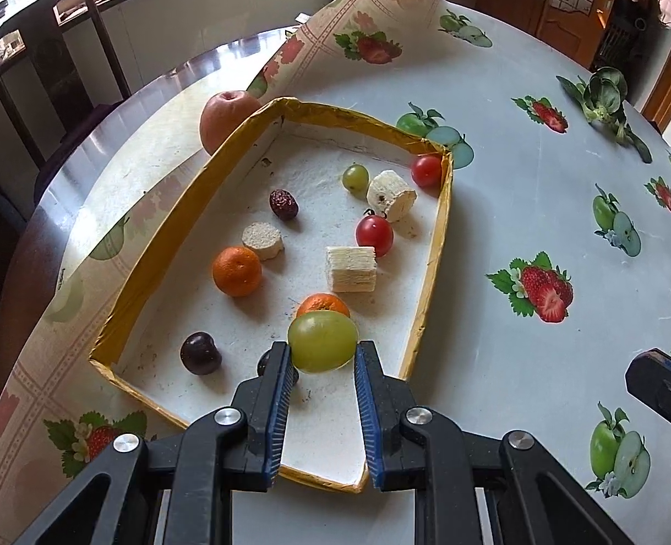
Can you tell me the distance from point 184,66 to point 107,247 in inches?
20.08

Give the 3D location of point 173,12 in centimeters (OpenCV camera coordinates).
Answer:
(-56.9, -92.4, 83.9)

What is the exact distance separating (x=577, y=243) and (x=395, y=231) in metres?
0.20

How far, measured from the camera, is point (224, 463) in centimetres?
6.7

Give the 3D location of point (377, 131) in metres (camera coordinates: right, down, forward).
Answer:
(0.041, -0.134, 0.303)

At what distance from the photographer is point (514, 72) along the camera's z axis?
0.39 m

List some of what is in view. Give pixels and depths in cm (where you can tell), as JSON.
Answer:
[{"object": "mandarin", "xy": [322, 304]}, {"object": "green grape", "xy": [322, 342], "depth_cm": 12.1}]

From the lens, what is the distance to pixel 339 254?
0.758ft

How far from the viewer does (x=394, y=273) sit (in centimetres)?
25.7

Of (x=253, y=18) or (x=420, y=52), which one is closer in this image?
(x=420, y=52)

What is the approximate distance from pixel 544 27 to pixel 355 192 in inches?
83.65

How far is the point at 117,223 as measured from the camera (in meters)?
0.23

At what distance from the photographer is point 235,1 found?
985 millimetres

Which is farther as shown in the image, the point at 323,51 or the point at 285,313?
the point at 323,51

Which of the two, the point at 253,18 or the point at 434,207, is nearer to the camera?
the point at 434,207

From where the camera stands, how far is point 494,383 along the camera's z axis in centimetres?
21.5

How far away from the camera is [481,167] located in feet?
1.06

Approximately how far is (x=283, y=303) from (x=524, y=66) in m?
0.51
